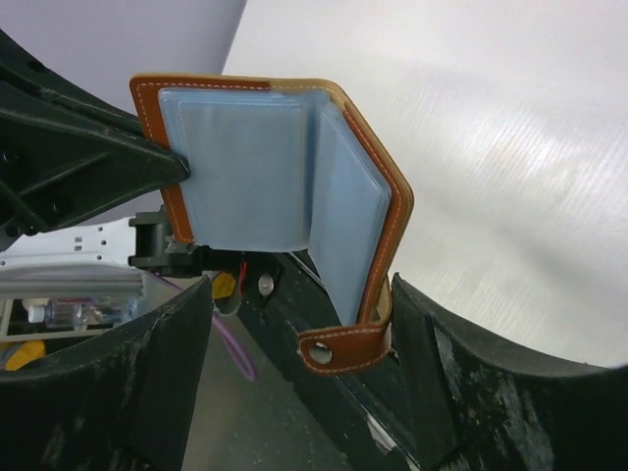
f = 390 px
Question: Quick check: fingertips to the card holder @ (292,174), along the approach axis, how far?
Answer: 2.4in.

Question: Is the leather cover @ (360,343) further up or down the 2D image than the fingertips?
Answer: Down.

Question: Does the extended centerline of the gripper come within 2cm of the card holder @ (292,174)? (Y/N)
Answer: Y.

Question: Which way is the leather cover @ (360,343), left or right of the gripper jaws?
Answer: Right.

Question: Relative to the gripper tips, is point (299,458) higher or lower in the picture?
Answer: Lower.

